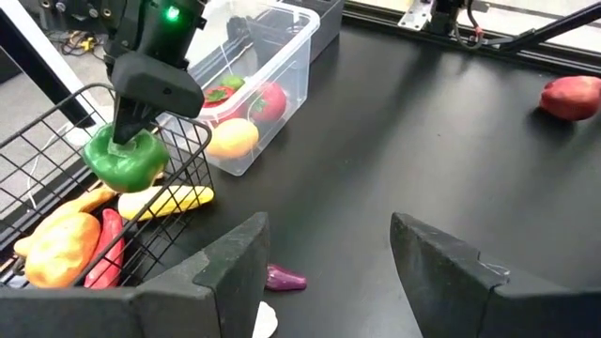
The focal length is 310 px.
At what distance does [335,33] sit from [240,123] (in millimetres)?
393

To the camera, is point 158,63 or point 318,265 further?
point 318,265

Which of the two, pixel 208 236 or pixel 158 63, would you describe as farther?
pixel 208 236

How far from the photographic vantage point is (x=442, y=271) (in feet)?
0.239

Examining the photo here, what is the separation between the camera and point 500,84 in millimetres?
562

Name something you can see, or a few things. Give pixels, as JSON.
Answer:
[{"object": "wire basket", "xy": [56, 154]}]

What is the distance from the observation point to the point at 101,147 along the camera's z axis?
1.001ft

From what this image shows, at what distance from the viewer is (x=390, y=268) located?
37.1 centimetres

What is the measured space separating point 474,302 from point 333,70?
1.934 ft

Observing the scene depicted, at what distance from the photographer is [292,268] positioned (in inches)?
14.81

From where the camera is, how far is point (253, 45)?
1.837 ft

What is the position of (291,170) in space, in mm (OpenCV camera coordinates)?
(-18, -2, 465)

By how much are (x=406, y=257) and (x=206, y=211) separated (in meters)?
0.377

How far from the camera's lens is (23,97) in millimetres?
1960

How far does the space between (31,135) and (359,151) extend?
2089 mm

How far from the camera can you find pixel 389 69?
1.966ft

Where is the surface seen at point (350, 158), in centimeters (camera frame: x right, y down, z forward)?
(7.4, -2.1, 47.4)

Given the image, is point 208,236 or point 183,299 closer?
point 183,299
